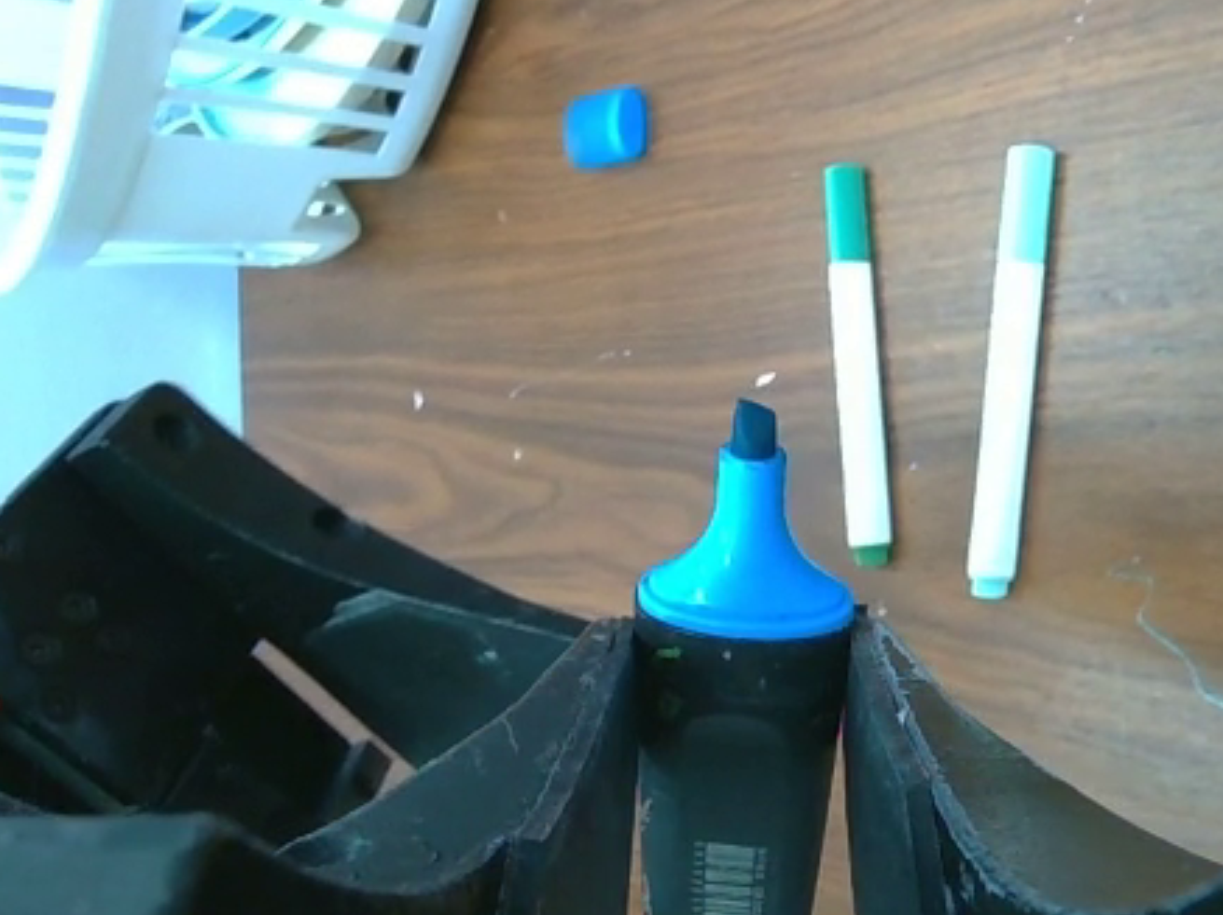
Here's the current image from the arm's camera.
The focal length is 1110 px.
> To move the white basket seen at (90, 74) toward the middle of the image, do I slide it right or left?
Right.
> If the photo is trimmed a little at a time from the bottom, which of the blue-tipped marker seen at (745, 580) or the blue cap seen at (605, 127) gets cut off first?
The blue-tipped marker.
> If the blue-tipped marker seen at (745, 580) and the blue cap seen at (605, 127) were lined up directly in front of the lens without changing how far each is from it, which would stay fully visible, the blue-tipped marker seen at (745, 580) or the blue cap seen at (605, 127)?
The blue-tipped marker.
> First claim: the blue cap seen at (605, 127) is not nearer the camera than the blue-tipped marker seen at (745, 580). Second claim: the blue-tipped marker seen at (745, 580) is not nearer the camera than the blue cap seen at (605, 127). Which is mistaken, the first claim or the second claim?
The second claim.
